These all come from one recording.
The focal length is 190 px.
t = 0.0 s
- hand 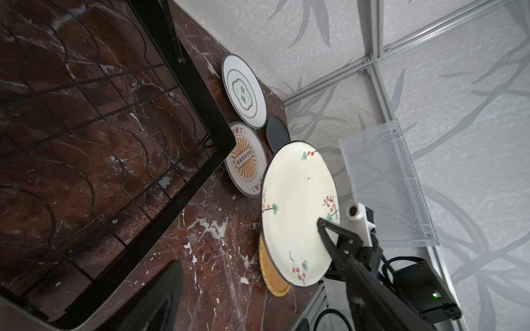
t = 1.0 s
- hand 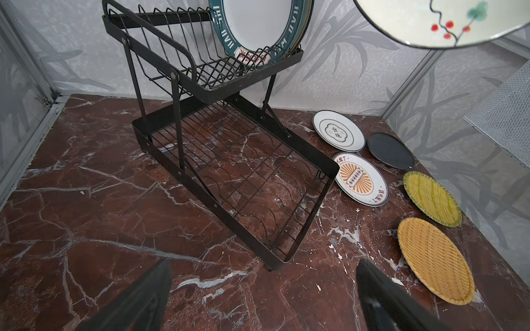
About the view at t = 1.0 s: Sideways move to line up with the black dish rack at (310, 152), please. 12.6 centimetres to the right
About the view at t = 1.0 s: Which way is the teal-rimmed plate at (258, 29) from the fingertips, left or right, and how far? 1.1 centimetres to the left
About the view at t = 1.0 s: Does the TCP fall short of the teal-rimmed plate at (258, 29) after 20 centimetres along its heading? yes
